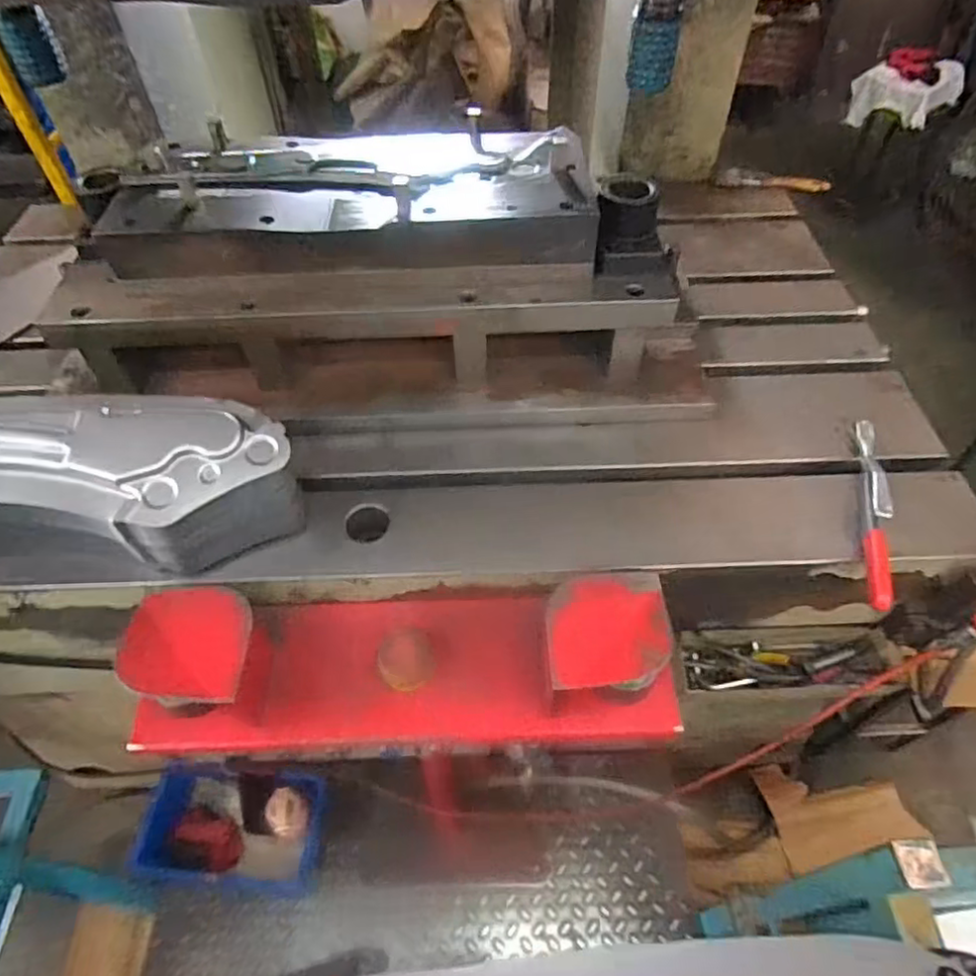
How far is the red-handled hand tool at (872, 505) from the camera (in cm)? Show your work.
Opposite edges: (869, 421), (883, 613)
Physical size across the view ≈ 21.1 cm
Size in pixels = √((883 − 869)² + (613 − 421)²) = 193 px
Focal length ≈ 630 px
Distance from the camera = focal length × physical size / size in pixels = 630 × 21.1 / 193 = 68.9 cm
